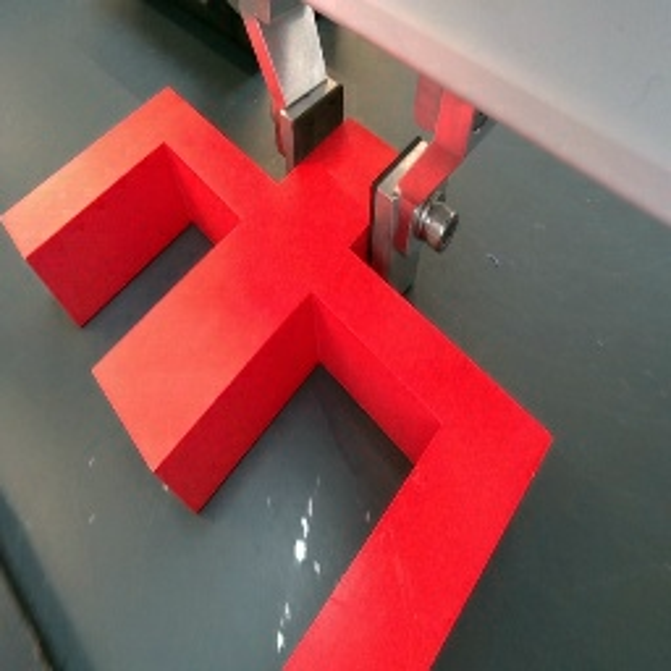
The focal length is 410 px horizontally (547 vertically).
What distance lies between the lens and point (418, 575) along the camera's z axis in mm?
89

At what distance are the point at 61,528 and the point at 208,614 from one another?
51 millimetres

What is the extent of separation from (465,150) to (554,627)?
3.78 inches

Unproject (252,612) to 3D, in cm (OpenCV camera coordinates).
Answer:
(-2.0, 5.6, 10.9)

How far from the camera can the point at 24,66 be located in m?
0.22

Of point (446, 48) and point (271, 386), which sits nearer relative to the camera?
point (446, 48)

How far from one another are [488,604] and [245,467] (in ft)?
0.24

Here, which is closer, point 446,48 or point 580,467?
point 446,48

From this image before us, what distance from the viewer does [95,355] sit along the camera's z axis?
0.475ft

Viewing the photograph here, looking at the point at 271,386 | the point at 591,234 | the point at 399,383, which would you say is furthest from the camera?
the point at 591,234

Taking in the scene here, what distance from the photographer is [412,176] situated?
117 millimetres

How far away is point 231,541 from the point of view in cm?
11.7

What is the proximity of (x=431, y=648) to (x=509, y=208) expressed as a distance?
12.6 cm

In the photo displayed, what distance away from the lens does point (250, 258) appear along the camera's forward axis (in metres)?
0.13

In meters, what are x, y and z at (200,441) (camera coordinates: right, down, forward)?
(-0.035, 0.022, 0.113)

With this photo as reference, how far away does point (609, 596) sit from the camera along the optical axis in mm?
105

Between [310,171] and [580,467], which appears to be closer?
[580,467]

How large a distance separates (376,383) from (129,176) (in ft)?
0.35

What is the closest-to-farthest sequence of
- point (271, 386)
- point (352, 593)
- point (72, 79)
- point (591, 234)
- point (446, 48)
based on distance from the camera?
1. point (446, 48)
2. point (352, 593)
3. point (271, 386)
4. point (591, 234)
5. point (72, 79)

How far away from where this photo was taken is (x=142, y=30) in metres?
0.23

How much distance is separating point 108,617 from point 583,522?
5.21 inches

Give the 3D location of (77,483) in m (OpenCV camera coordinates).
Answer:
(-0.078, 0.035, 0.126)

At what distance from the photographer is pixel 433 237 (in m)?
0.12
